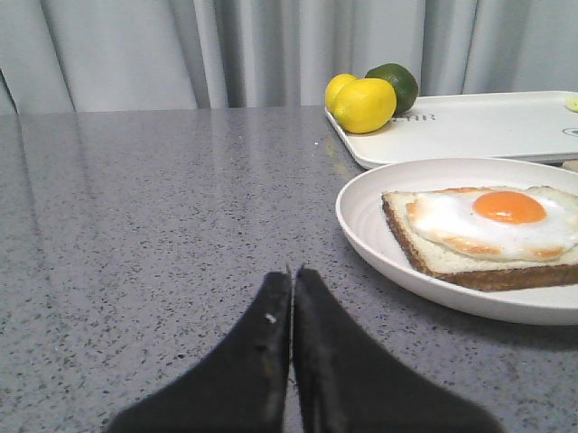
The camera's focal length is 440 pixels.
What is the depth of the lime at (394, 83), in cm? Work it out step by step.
Actual size ≈ 6.8 cm
Edges: (381, 66), (412, 105)
Size in the image = √((412 − 381)² + (105 − 66)²) = 50 px
Depth = focal length × actual size / size in the image = 440 × 6.8 / 50 = 59.8 cm
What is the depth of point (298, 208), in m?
0.35
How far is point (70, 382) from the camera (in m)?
0.20
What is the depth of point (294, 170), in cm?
43.0
